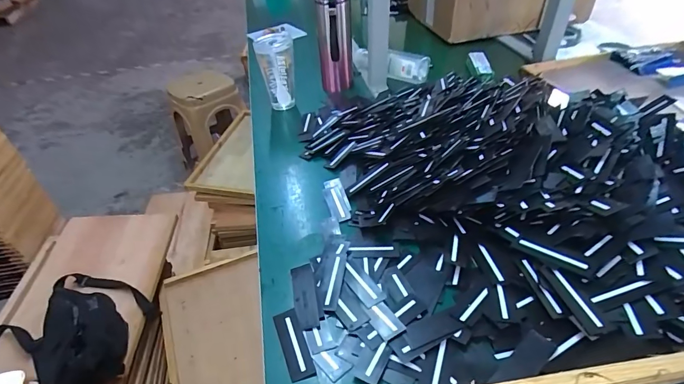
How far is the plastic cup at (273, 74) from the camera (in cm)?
84.6
